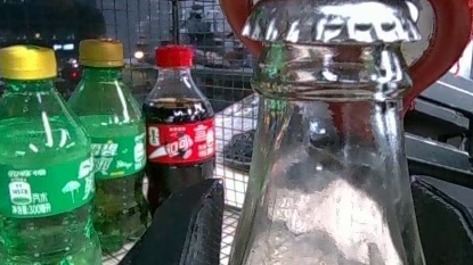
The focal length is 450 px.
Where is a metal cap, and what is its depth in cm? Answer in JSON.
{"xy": [293, 19], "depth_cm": 7.4}
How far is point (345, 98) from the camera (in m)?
0.08
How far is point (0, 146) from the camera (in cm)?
25.8
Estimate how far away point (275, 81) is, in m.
0.08
